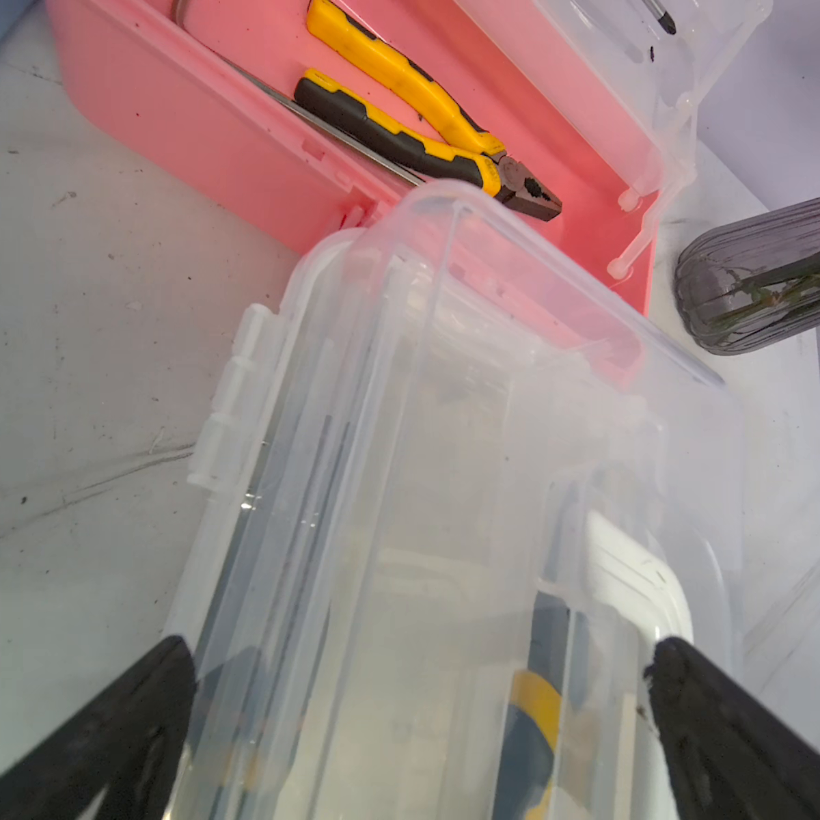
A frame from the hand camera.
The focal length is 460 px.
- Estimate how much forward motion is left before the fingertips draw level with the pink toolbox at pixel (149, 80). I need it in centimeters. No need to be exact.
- 11cm.
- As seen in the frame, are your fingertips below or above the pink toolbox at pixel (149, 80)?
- Below.
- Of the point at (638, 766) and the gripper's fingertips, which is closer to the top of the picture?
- The gripper's fingertips.
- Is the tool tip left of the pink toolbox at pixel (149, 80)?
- No.
